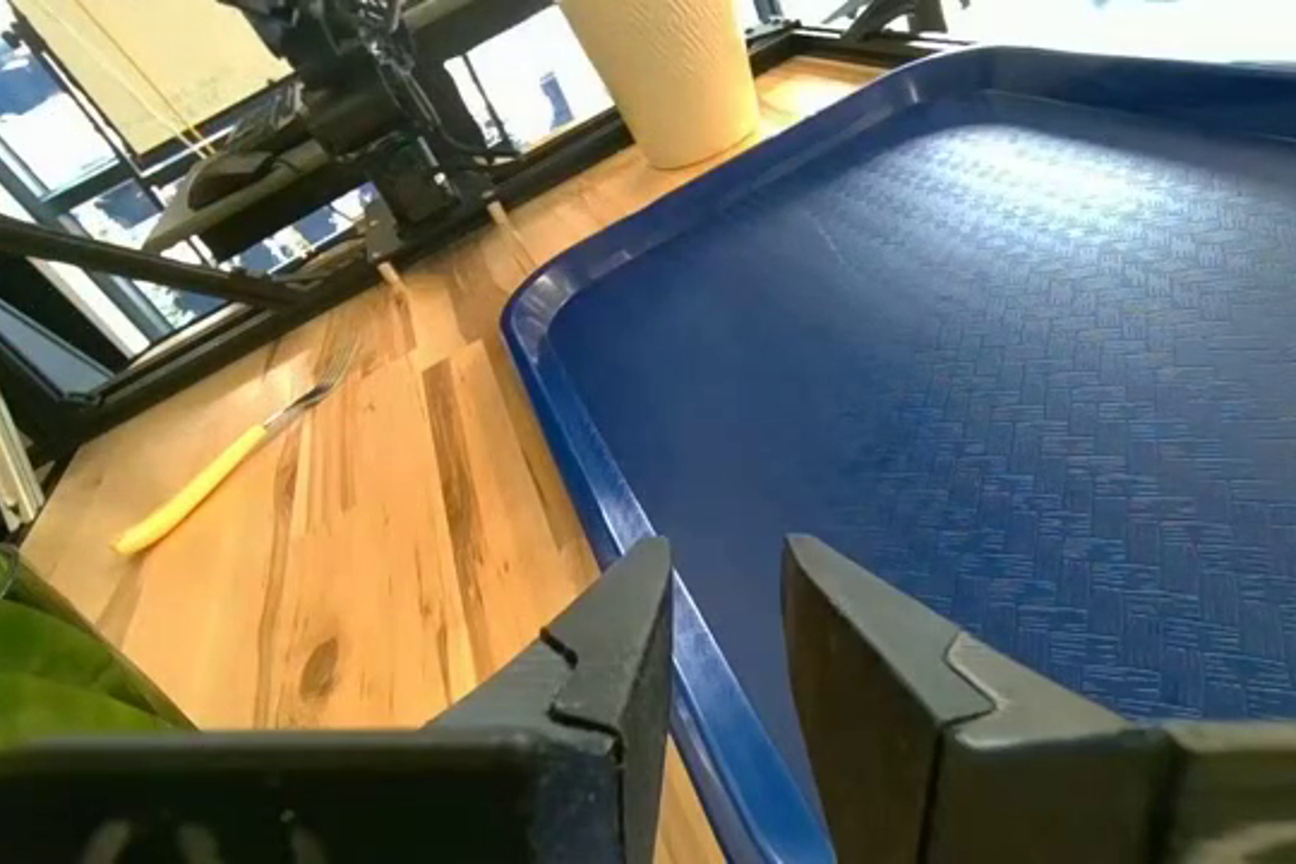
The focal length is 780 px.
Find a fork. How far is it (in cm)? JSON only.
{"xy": [174, 512], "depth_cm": 47.6}
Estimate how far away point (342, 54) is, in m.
0.582
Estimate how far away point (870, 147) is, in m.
0.489
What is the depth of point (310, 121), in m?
0.605
